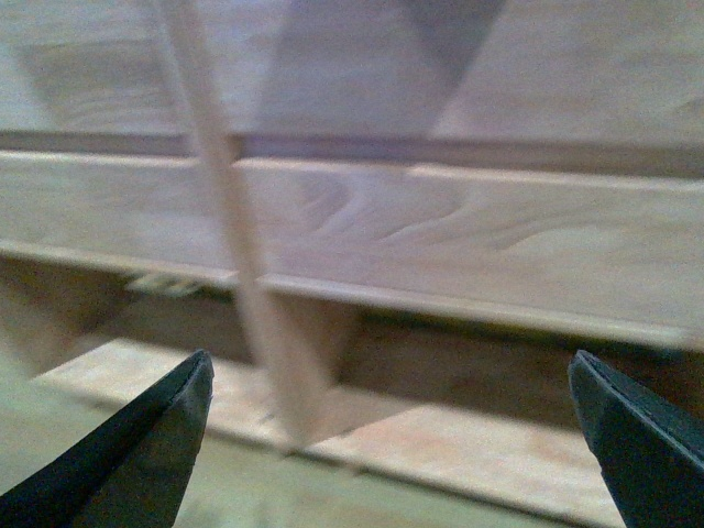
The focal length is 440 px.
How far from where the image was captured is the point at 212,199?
0.453 meters

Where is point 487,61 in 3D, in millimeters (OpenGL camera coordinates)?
(93, 142, -296)

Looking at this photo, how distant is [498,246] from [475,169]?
7.4cm

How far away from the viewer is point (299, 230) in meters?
0.449

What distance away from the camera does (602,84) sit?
28.4 centimetres

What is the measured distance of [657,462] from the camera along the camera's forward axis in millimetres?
75

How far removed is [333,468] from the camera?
737 mm

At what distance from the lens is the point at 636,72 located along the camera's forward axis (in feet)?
0.902

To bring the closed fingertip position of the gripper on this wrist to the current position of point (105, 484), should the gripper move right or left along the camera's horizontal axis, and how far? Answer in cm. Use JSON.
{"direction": "left", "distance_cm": 4.4}

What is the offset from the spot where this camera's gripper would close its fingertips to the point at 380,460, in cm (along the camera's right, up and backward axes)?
(3.7, -28.1, -59.2)

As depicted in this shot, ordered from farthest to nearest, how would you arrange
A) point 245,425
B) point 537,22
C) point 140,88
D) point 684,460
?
point 245,425 → point 140,88 → point 537,22 → point 684,460

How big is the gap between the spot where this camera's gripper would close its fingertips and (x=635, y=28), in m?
0.284

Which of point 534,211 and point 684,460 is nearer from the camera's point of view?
point 684,460

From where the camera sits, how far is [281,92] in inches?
14.17

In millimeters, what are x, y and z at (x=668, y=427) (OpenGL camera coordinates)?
(54, -27, -73)

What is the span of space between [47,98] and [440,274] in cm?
43.6

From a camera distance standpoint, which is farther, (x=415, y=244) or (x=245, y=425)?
(x=245, y=425)

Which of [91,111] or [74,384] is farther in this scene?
[74,384]

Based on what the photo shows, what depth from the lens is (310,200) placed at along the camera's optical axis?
1.383 ft

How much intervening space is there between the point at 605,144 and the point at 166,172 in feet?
1.319

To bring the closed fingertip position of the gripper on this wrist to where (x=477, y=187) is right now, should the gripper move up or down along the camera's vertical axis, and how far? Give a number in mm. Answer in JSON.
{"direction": "up", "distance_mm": 89}

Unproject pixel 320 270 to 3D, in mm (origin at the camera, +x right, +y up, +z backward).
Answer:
(-34, -1, -476)

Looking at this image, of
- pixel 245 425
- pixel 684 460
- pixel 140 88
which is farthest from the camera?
pixel 245 425

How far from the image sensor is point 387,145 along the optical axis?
1.199ft

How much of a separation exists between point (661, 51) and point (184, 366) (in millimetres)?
322

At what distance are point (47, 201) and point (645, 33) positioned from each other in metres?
0.628

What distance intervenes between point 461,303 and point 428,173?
143mm
